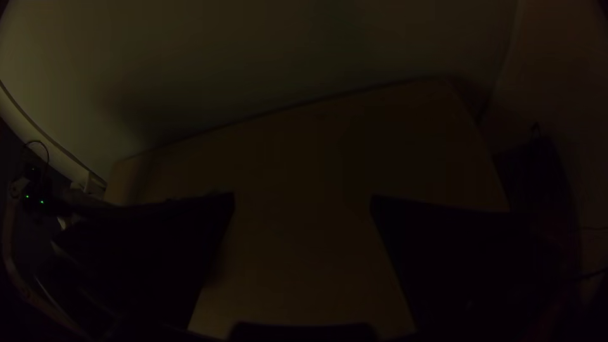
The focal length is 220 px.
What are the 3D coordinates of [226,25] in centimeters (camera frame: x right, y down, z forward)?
(-13.6, -21.2, 32.8)

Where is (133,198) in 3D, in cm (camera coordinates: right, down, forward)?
(-52.8, 16.9, 51.5)

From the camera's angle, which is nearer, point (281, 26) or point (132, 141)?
point (281, 26)

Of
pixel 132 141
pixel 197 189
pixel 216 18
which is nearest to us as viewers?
pixel 216 18

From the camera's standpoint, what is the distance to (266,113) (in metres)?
0.53

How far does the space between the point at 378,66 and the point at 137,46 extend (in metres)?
0.52

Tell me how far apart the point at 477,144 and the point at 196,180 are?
23.84 inches

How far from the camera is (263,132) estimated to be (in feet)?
1.57

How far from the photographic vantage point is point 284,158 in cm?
42.5

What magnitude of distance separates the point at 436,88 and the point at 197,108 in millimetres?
563

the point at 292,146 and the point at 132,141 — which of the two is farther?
the point at 132,141

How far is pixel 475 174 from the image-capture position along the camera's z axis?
28.6 cm

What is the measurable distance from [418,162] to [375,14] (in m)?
0.28

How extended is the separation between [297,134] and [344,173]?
13.3 cm

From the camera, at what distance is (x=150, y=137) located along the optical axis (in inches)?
22.43

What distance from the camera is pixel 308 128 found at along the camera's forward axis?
446 mm

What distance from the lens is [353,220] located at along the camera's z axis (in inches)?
12.68

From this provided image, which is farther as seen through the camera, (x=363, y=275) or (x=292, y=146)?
(x=292, y=146)

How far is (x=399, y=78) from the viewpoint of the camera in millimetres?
463

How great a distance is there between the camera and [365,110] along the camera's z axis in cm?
42.7

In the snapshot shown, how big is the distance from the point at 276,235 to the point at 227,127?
1.004ft

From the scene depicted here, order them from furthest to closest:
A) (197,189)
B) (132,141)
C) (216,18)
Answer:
(132,141) > (197,189) > (216,18)

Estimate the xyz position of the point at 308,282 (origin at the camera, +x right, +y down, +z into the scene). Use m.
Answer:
(0.009, 0.212, 0.288)
